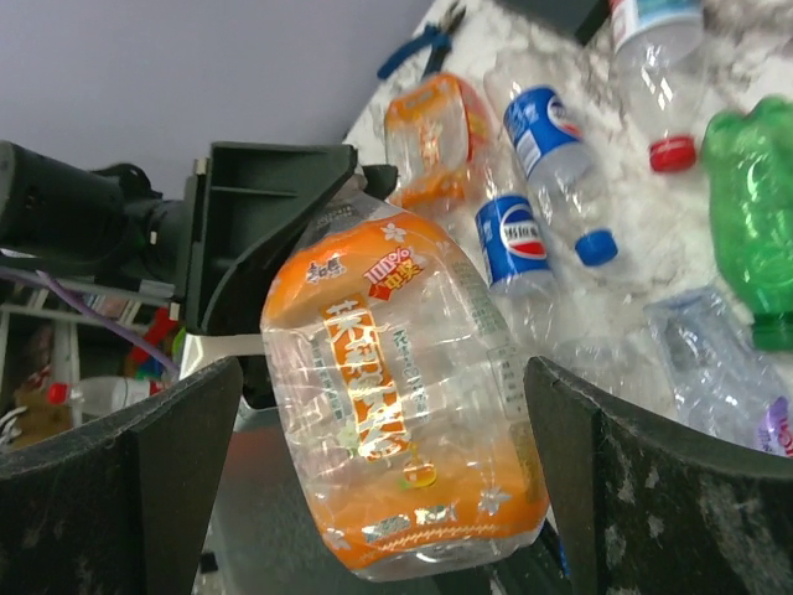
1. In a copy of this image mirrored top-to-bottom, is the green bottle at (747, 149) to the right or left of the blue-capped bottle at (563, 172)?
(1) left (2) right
2
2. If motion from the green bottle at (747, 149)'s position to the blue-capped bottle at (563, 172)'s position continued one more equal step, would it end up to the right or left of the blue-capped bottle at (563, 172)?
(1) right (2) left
2
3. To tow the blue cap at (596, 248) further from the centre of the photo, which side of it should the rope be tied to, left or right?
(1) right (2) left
1
